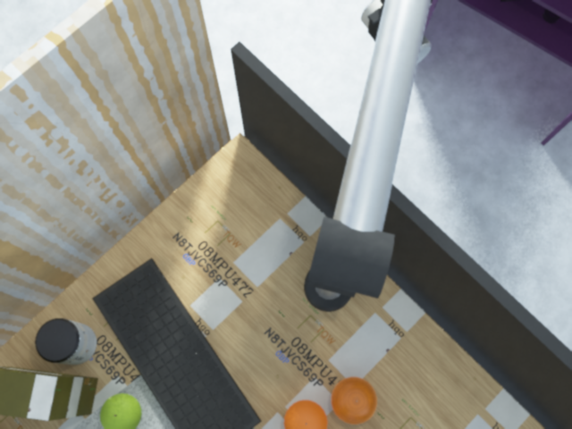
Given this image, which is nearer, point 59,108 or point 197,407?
point 59,108

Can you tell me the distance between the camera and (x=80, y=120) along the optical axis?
92.0cm

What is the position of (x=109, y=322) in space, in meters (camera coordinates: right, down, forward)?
(-0.321, 0.196, 1.168)

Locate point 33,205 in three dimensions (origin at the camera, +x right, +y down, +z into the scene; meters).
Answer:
(-0.392, -0.015, 0.998)

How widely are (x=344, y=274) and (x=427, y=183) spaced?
4.882 feet

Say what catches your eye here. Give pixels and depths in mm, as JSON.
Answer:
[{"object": "can", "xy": [65, 341], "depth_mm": 1066}]

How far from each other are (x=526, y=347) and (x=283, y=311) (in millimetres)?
433

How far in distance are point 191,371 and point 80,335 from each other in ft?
0.666

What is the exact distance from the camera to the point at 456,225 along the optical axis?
2.032 meters

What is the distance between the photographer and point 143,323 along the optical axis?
1164mm

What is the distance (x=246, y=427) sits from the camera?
1122mm

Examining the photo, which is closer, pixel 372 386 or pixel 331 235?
pixel 331 235

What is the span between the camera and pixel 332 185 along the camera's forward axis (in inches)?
43.78

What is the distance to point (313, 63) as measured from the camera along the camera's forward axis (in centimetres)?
217.5

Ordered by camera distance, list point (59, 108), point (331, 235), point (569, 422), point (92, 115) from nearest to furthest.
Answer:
point (331, 235)
point (59, 108)
point (92, 115)
point (569, 422)

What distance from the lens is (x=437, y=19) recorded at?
221.8cm

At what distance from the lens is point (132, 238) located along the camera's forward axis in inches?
48.19

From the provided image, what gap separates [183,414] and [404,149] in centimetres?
125.4
